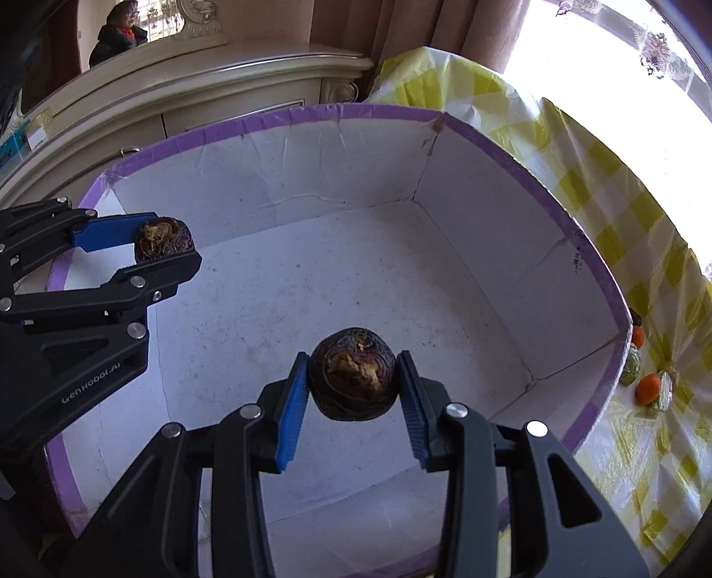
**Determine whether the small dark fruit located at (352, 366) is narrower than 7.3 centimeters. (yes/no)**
yes

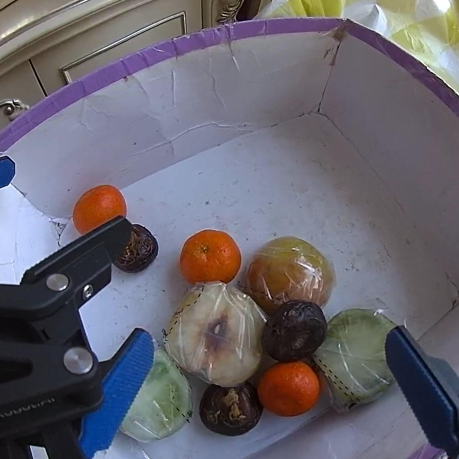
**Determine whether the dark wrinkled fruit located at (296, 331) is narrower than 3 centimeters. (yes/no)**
no

